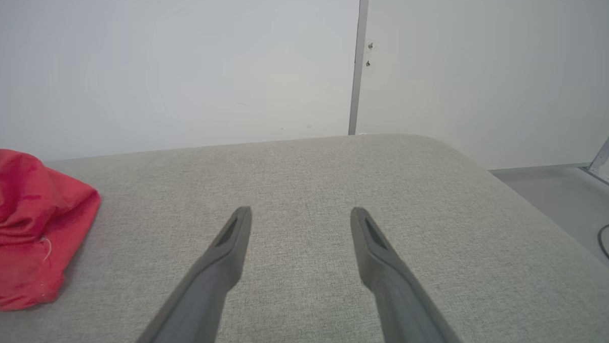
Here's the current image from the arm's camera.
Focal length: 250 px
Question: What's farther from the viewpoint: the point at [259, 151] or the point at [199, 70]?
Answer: The point at [199, 70].

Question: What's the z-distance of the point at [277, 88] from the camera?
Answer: 54.6 centimeters.

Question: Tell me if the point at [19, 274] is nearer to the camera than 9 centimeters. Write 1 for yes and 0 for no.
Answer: 0

